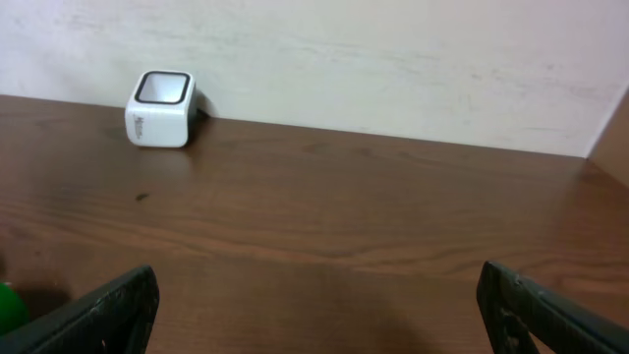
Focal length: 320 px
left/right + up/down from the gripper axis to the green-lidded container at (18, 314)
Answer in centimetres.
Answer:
left: 19.7 centimetres / down: 10.2 centimetres
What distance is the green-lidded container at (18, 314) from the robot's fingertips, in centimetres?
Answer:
23.6 centimetres
